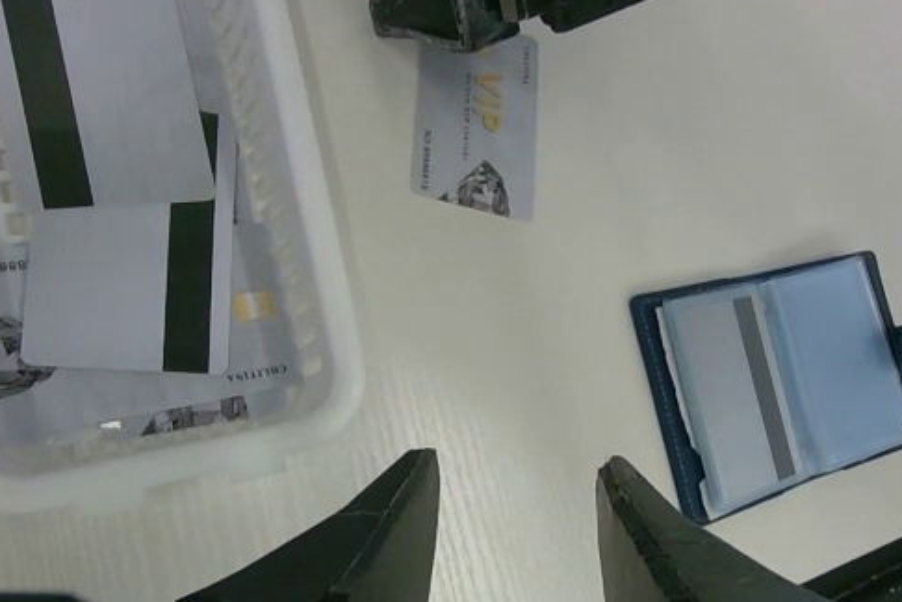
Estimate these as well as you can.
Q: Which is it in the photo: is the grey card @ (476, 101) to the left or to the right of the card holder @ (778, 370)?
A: Left
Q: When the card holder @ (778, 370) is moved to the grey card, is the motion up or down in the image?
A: Up
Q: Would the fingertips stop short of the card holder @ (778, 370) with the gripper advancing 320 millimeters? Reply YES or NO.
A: NO
